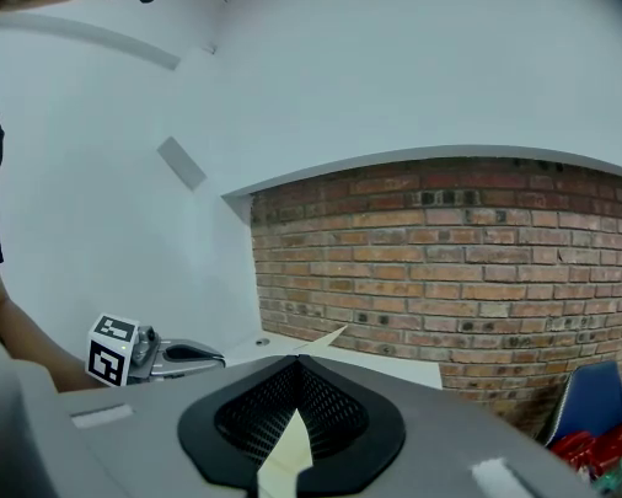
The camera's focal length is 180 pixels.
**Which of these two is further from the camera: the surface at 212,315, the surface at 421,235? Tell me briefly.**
It's the surface at 212,315.

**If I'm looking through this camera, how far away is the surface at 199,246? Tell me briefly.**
It's about 74.2 cm away.

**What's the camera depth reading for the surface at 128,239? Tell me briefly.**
Around 52.1 cm.

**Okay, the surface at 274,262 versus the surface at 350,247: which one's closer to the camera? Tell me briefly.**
The surface at 350,247 is closest.

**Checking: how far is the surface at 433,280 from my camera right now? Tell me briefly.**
I'd say 54.6 cm.

